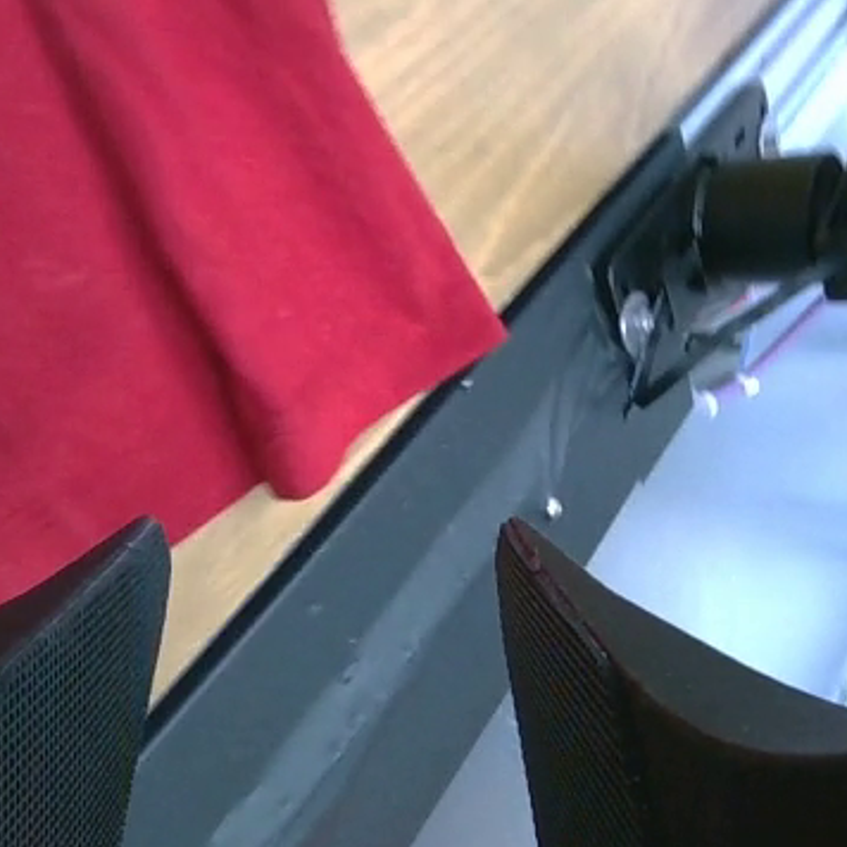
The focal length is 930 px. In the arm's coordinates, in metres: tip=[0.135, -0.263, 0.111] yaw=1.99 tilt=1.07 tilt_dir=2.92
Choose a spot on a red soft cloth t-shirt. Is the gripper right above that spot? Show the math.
Red soft cloth t-shirt: pixel (22, 236)
Where the gripper would land: (29, 477)
Offset right in the picture: about -0.001 m
Offset up in the picture: about 0.055 m
Picture right, in the arm's axes = (cos(yaw), sin(yaw)) = (cos(1.99), sin(1.99)) = (-0.407, 0.913)
Picture up, in the arm's axes = (-sin(yaw), cos(yaw)) = (-0.913, -0.407)
Move = offset right * picture right + offset up * picture up = -0.001 * (-0.407, 0.913) + 0.055 * (-0.913, -0.407) = (-0.050, -0.023) m
Target = tip + move = (0.135, -0.263) + (-0.050, -0.023) = (0.085, -0.286) m
Distance to move = sqrt((-0.050)^2 + (-0.023)^2) = 0.055 m
Lined up (within 0.02 m)? 0.055 >= 0.02, so no
